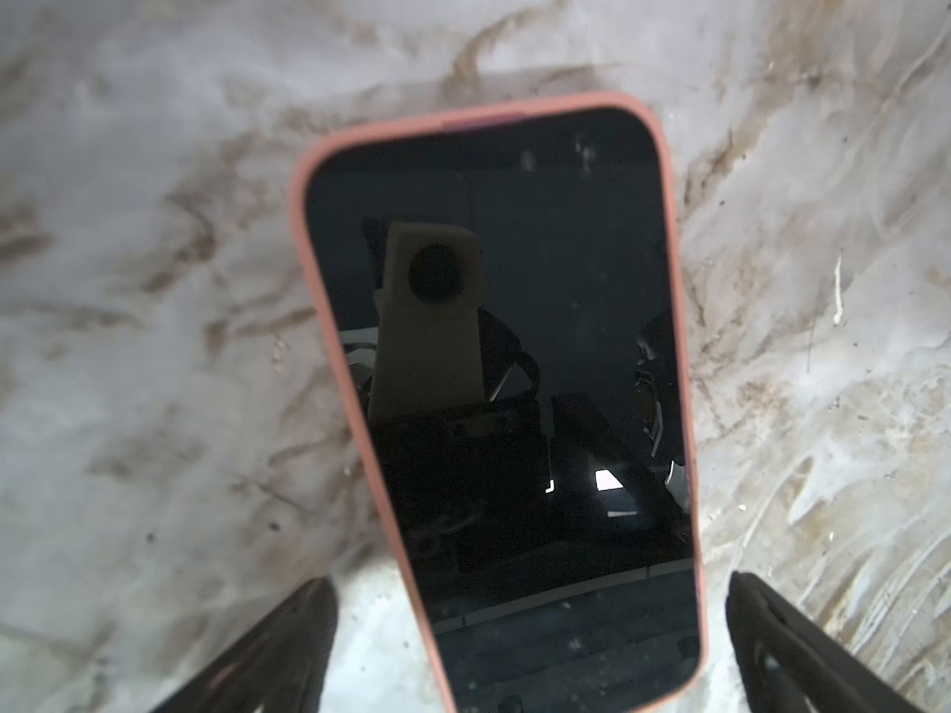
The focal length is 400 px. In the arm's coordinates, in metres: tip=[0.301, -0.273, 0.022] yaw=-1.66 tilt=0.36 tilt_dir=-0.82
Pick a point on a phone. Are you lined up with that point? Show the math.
Phone: at (485, 231)
Spot straight below the gripper: (517, 578)
Error right in the picture ≈ -0.007 m
Error up in the picture ≈ 0.080 m
Picture right, in the arm's axes = (cos(yaw), sin(yaw)) = (cos(-1.66), sin(-1.66)) = (-0.089, -0.996)
Picture up, in the arm's axes = (-sin(yaw), cos(yaw)) = (0.996, -0.089)
Move = error right * picture right + error up * picture up = -0.007 * (-0.089, -0.996) + 0.080 * (0.996, -0.089) = (0.080, 0.000) m
Goal = tip + move = (0.301, -0.273) + (0.080, 0.000) = (0.381, -0.273) m
Length of the move = sqrt(0.080^2 + 0.000^2) = 0.080 m
Lined up (within 0.02 m)? 0.080 >= 0.02, so no
